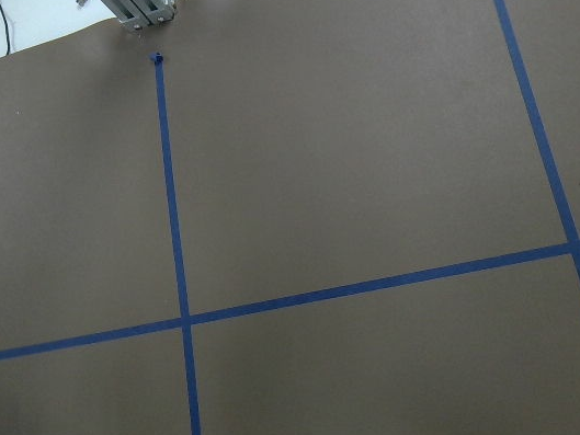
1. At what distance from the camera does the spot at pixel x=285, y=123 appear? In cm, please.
57.0
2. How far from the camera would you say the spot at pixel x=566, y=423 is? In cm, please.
44.2
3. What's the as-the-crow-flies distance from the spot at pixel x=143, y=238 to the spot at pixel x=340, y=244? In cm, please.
23.0
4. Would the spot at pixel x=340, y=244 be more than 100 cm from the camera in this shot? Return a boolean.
False
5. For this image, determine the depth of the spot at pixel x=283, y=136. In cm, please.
56.8
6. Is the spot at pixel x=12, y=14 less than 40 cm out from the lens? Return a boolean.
False
